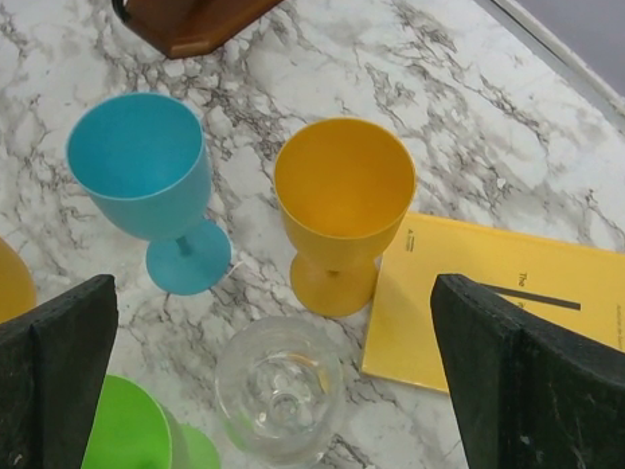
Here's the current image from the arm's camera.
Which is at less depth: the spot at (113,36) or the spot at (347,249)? The spot at (347,249)
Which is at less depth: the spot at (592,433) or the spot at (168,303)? The spot at (592,433)
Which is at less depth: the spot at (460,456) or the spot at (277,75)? The spot at (460,456)
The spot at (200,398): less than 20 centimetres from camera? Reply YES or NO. NO
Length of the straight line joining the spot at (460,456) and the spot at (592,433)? 35.8 centimetres
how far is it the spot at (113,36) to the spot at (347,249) 43.9 centimetres
